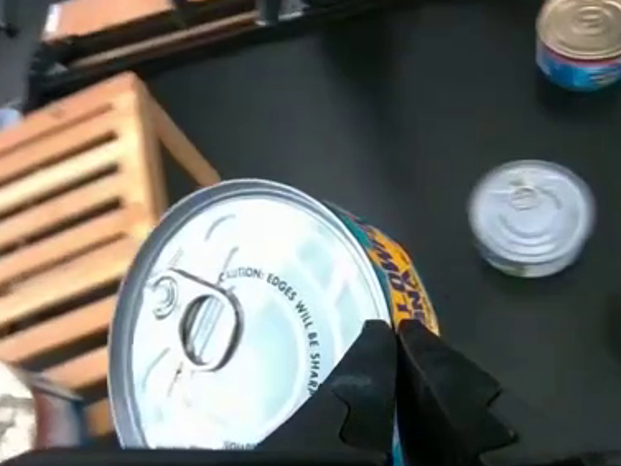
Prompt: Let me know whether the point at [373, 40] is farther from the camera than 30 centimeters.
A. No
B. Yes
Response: B. Yes

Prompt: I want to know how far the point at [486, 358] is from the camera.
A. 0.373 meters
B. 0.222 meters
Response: A. 0.373 meters

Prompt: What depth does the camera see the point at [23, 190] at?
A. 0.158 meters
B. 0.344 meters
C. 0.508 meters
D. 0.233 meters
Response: B. 0.344 meters

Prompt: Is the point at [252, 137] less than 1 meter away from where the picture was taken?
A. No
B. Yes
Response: B. Yes

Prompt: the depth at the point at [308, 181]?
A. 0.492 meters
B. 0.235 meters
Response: A. 0.492 meters

